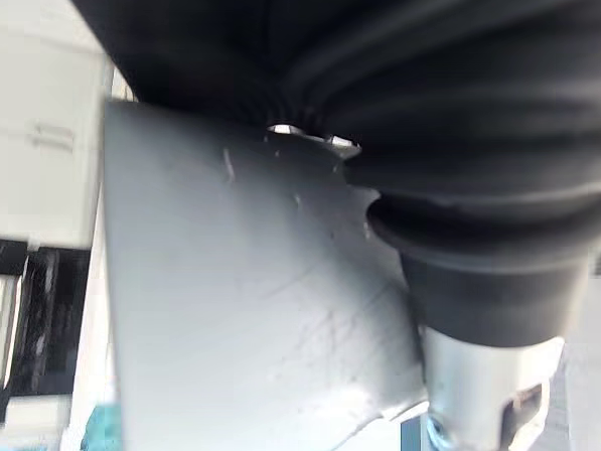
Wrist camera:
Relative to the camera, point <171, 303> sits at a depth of sixty-two millimetres.
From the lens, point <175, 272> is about sixty-three millimetres away.
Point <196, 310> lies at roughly sixty-two millimetres from the camera.
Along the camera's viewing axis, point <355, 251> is seventy-six millimetres out.
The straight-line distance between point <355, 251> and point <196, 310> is thirty-nine millimetres.
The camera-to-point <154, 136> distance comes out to sixty-eight millimetres.
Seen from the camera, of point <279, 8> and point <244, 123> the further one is point <244, 123>.
